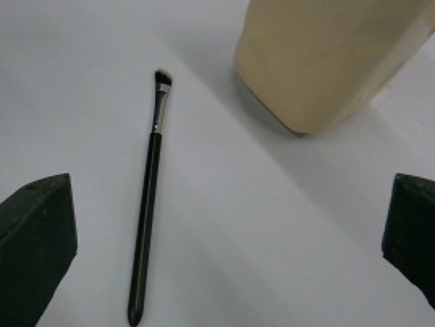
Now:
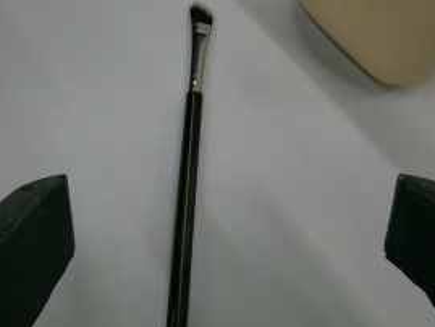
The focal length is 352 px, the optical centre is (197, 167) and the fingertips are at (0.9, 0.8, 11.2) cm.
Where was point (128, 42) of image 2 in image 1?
[106, 96]
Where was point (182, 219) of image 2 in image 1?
[143, 224]
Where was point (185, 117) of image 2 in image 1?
[147, 151]
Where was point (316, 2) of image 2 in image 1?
[247, 71]
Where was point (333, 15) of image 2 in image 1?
[258, 83]
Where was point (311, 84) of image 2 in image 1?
[243, 131]
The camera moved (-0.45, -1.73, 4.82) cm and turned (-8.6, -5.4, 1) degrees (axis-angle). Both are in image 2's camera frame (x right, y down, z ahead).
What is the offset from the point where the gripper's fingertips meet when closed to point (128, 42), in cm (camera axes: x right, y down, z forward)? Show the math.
In image 1: (106, 96)
Lens distortion: small
Without the rotation = (106, 96) rotated by (8.6, 5.4, -1) degrees = (136, 42)
Shift in x = 136 - 128 = 8 px, too small to triangulate
Depth by eye: about 16.5 cm
Right of the camera = (x - centre x) * depth / focal length = (128 - 197) * 16.5 / 352 = -3.2 cm
Down from the camera = (y - centre y) * depth / focal length = (42 - 167) * 16.5 / 352 = -5.9 cm
Offset = (right, down, depth) - fingertips = (-3.2, -5.9, 16.5) - (0.9, 0.8, 11.2) = (-4.1, -6.7, 5.3) cm
If I closed now, would that point be between the fingertips? no
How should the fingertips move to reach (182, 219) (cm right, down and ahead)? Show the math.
In image 1: (143, 224)
Lens distortion: small
Without the rotation = (143, 224) rotated by (8.6, 5.4, -1) degrees = (178, 171)
Shift in y = 171 - 219 = -48 px
Pixels from centre = 171 - 167 = 4 px
Depth = (focal length * move down - pixels from centre * move ahead) / shift = (352 * (-1.73) - 4 * 4.82) / (-48) = (-608.96 - 19.28) / (-48) = -628.24 / (-48) = 13.1 cm
Right of the camera = (x - centre x) * depth / focal length = (182 - 197) * 13.1 / 352 = -0.6 cm
Down from the camera = (y - centre y) * depth / focal length = (219 - 167) * 13.1 / 352 = 1.9 cm
Offset = (right, down, depth) - fingertips = (-0.6, 1.9, 13.1) - (0.9, 0.8, 11.2) = (-1.5, 1.1, 1.9) cm
If I closed now, would that point be between the fingertips? maybe
